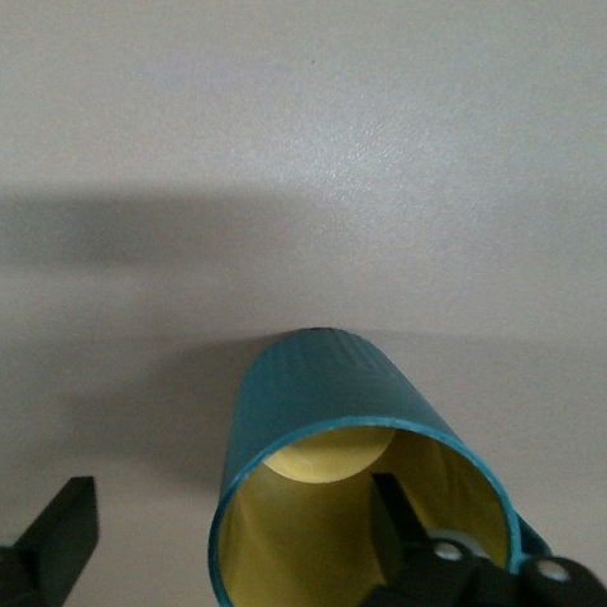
the cup at (347, 474) left-right offset from the jaws: 0.048 m to the right
the cup at (347, 474) forward distance from tips along the tool axis: 0.060 m
